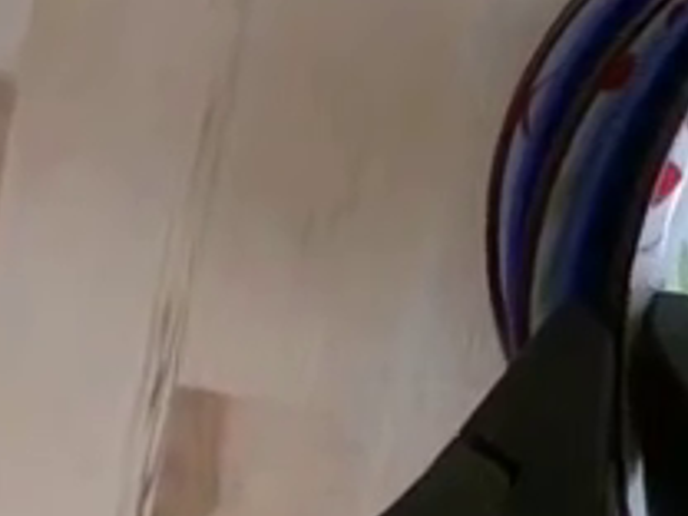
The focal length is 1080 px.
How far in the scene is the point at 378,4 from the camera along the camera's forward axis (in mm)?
222

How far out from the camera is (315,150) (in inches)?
8.97

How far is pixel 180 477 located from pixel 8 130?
0.267 feet

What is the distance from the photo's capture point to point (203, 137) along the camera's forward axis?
0.230m

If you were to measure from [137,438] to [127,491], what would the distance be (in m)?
0.012

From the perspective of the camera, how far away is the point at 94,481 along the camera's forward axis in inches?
9.60

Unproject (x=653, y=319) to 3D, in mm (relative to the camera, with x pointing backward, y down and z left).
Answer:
(-94, 6, -28)

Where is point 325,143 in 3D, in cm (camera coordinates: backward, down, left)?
(-22.7, -2.4, 0.3)

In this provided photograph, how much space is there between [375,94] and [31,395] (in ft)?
0.316

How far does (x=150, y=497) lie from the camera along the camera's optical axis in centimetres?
24.3

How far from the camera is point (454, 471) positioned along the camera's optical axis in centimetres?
7.0

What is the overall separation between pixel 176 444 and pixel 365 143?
0.076m

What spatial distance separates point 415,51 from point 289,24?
1.05 inches

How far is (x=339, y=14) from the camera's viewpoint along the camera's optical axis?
22.3cm

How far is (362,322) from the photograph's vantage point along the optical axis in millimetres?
232

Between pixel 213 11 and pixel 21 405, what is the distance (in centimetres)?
9.2

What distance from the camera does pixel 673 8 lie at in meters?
0.122

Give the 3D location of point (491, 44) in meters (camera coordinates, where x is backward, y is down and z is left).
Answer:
(-0.220, -0.045, -0.031)
